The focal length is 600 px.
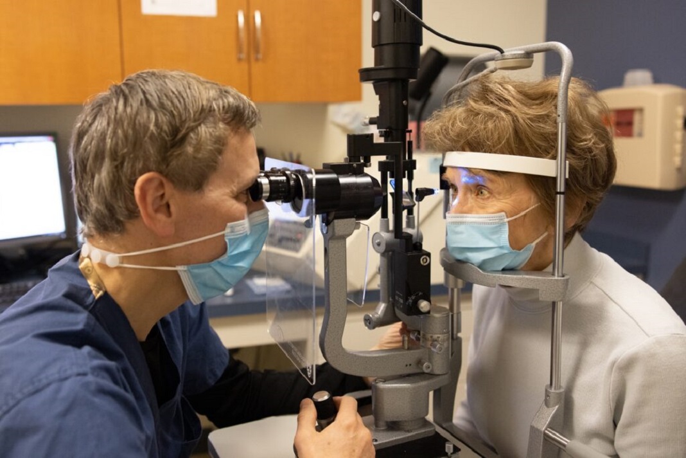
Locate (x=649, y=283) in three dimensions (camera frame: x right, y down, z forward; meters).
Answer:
(1.25, 0.22, 2.45)

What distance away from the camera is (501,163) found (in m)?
1.05

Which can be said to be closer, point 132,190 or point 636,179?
point 132,190

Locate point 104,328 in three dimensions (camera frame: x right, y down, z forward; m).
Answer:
(-0.37, 0.15, 0.93)

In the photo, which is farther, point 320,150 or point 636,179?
point 320,150

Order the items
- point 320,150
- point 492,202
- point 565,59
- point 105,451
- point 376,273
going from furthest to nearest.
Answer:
point 320,150 → point 376,273 → point 492,202 → point 565,59 → point 105,451

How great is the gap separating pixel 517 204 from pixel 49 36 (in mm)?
1719

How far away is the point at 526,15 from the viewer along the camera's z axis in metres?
3.03

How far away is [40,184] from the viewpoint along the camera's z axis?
223 centimetres

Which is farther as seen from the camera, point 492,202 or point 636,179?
point 636,179

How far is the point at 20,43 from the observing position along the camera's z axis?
2.00 meters

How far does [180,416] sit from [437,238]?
43.1 inches

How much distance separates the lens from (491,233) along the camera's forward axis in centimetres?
108

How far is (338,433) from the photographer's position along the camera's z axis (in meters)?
0.97

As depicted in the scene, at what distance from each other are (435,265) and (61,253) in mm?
1418

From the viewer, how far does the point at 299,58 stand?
2316 millimetres

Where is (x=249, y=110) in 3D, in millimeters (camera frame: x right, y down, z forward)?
(-157, -199, 1009)

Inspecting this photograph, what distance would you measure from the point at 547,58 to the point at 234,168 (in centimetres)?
260

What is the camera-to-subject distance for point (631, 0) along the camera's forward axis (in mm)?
2479

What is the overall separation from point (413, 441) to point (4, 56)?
5.96 ft

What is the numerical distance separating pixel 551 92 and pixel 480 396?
629 mm

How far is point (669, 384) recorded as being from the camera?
0.94 meters

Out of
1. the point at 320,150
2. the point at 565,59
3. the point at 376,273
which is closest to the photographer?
the point at 565,59
